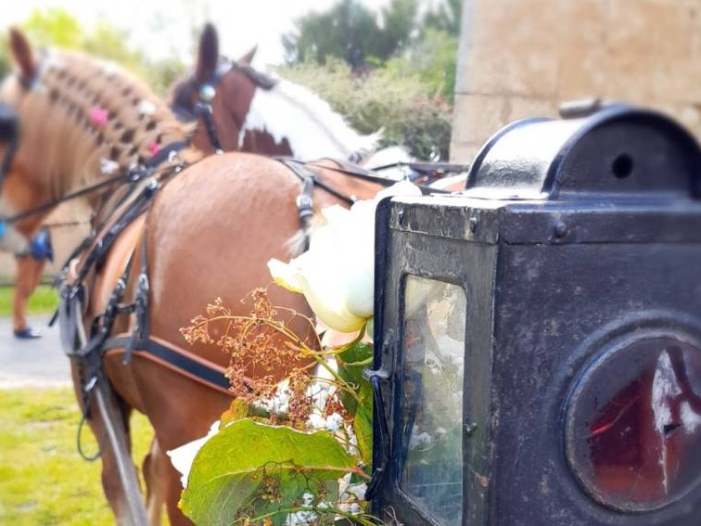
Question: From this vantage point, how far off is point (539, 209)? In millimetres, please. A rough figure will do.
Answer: 442 mm.

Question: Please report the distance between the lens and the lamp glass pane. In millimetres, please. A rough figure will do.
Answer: 494 mm.

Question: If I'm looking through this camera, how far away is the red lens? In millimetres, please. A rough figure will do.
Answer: 456 mm.

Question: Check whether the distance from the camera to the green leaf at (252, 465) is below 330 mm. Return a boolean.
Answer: False

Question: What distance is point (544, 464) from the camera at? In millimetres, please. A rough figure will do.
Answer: 452 mm.

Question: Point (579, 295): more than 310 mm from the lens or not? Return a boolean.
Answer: True

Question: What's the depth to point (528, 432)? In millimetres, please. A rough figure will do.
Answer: 449 mm.

